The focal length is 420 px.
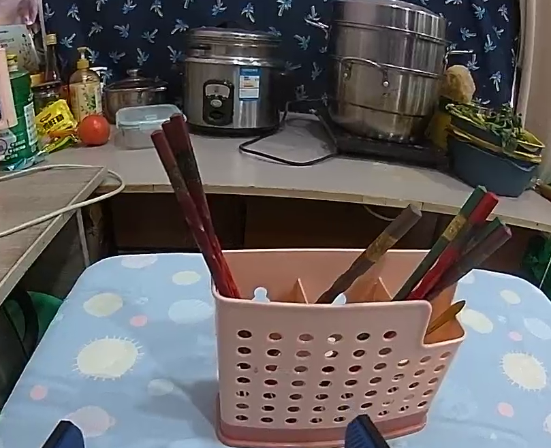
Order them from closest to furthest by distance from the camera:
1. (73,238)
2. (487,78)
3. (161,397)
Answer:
(161,397)
(73,238)
(487,78)

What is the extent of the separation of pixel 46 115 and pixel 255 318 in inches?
36.09

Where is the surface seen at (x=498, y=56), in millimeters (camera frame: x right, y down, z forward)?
(674, -530, 1063)

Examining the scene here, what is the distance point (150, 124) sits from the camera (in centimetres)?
84.4

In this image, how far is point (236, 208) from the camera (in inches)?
32.98

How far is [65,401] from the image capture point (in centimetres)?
31.4

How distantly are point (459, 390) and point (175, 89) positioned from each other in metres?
1.13

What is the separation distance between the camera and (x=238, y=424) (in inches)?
11.42

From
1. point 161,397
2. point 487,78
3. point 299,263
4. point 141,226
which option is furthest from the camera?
point 487,78

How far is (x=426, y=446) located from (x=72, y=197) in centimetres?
54.8

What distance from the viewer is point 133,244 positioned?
0.87 meters

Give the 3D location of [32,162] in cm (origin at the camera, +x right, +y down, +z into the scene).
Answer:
(-49.6, -15.0, 76.8)

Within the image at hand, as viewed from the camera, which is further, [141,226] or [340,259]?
[141,226]

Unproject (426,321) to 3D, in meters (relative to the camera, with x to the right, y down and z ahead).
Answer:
(0.100, 0.059, 0.256)

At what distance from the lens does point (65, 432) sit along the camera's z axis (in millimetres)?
89

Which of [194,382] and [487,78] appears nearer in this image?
[194,382]

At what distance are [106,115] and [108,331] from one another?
2.782ft

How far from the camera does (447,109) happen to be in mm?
942

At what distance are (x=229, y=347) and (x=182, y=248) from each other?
2.115ft

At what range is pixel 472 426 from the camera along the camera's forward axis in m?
0.32

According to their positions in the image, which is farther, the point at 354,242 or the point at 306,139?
the point at 306,139

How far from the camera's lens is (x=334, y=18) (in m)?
0.88

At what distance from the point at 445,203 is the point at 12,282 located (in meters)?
0.70
